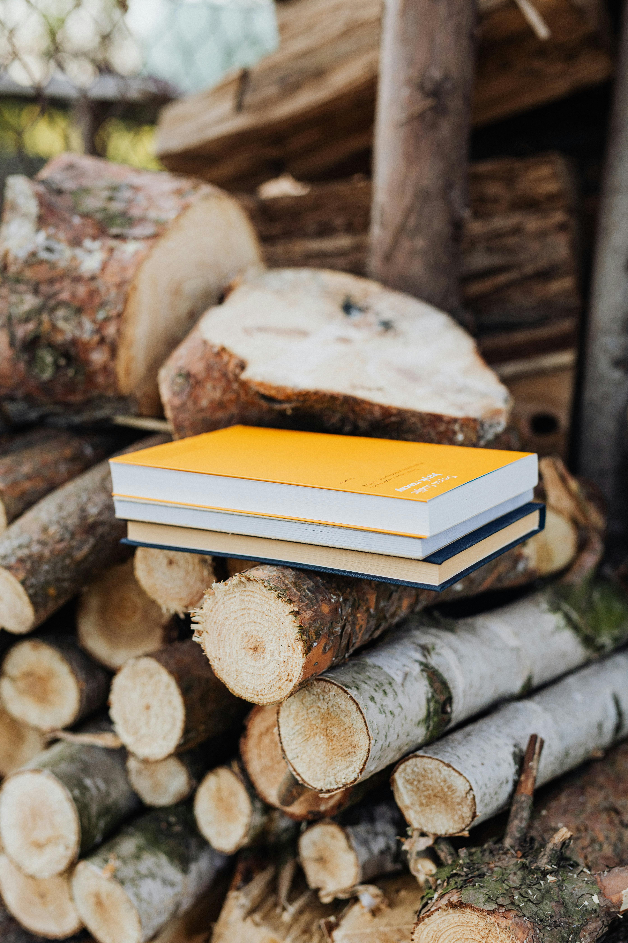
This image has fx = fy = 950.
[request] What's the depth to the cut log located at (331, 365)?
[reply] 60.5 cm.
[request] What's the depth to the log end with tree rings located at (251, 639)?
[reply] 47.1 cm.
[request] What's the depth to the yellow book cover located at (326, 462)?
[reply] 51.2 cm.
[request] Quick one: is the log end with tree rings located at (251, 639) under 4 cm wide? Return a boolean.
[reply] False
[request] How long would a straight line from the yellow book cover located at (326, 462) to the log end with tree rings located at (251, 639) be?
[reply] 10.4 cm.
